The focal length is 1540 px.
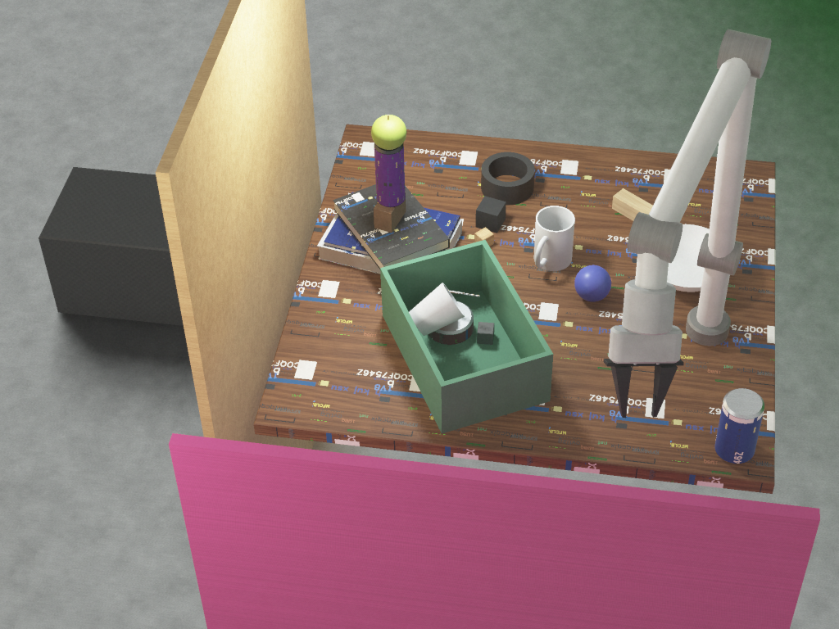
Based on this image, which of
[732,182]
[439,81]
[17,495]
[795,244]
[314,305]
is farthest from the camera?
[439,81]

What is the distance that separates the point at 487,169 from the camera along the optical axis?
3.01m

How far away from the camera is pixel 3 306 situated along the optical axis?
3.92 meters

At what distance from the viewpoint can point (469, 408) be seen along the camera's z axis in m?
2.59

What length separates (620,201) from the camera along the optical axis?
9.733 feet

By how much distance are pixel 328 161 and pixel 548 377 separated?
182.7cm

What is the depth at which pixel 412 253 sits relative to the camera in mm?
2821

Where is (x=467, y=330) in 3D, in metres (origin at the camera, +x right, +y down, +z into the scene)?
(0.085, 0.028, 2.734)

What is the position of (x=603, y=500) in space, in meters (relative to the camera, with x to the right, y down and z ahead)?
(0.250, 0.252, 2.094)

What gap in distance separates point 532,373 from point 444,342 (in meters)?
0.22

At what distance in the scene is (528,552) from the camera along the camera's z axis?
7.243 feet

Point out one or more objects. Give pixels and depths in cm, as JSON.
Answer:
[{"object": "cup", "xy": [436, 310], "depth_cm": 263.7}, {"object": "mug", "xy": [554, 238], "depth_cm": 281.9}]

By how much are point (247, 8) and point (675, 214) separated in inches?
33.57

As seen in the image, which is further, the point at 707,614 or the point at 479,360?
the point at 479,360

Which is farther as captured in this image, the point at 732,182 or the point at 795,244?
the point at 795,244

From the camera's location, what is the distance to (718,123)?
2190mm

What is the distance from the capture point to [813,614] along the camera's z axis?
3237 millimetres

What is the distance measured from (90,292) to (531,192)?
132.0cm
